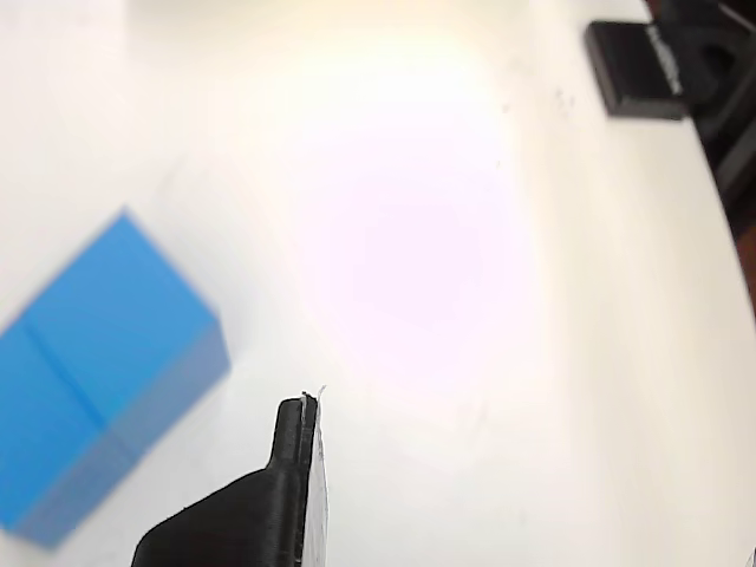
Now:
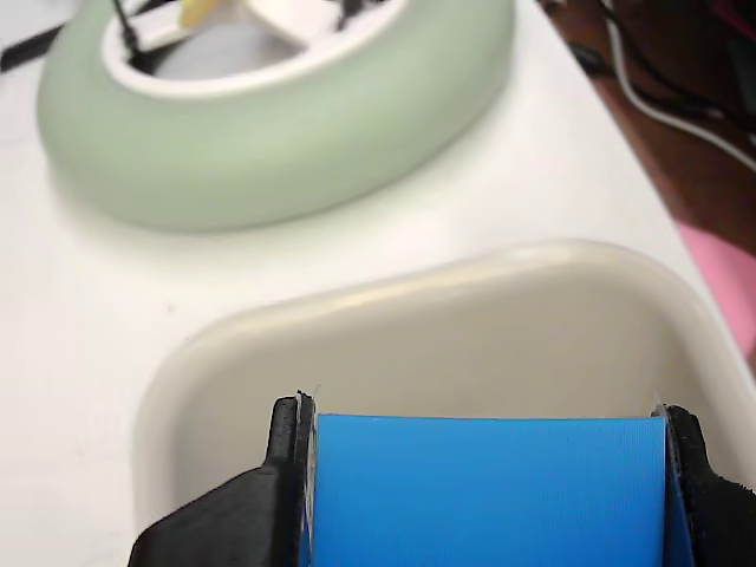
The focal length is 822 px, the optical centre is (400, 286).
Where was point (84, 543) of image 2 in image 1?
out of view
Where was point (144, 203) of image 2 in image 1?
out of view
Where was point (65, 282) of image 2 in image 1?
out of view
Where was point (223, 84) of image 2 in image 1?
out of view
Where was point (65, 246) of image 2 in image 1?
out of view
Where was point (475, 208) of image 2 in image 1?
out of view
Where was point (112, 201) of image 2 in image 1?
out of view
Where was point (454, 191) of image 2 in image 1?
out of view
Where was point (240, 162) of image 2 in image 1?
out of view
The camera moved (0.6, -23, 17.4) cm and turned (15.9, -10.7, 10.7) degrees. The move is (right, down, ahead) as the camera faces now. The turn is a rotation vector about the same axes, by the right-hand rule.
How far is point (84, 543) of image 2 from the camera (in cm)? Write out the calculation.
Same point in image 1: out of view, so can't triangulate
Depth by eye ≈ 30.3 cm
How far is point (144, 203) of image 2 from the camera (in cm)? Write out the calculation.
Same point in image 1: out of view, so can't triangulate
Depth by eye ≈ 36.9 cm
